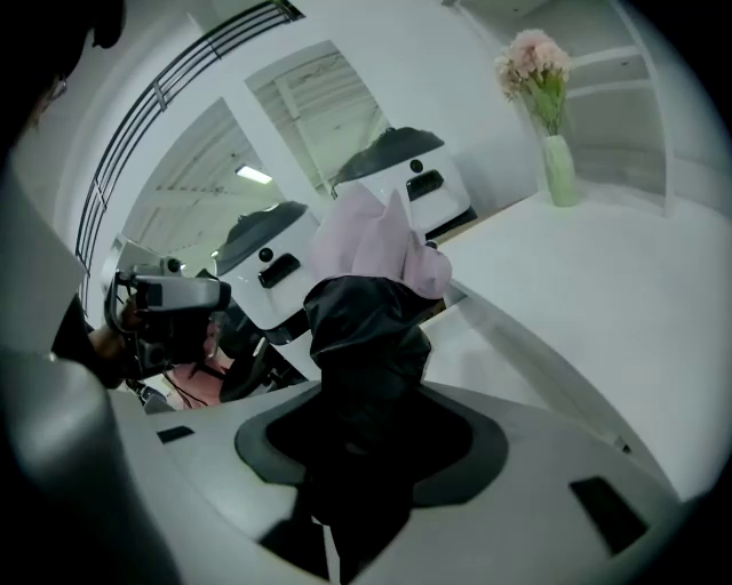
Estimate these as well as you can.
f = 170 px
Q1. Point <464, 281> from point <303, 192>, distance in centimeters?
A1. approx 124 cm

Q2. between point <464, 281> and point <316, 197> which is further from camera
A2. Point <316, 197> is the farther one.

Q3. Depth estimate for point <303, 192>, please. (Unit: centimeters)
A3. About 107 cm from the camera.

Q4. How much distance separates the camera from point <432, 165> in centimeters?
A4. Depth: 58 cm.

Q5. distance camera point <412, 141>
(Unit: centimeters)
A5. Looks like 54 cm.

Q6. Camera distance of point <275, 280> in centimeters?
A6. Around 63 cm.

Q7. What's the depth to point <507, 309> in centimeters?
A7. Approximately 15 cm.

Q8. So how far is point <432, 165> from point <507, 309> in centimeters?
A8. Around 70 cm.

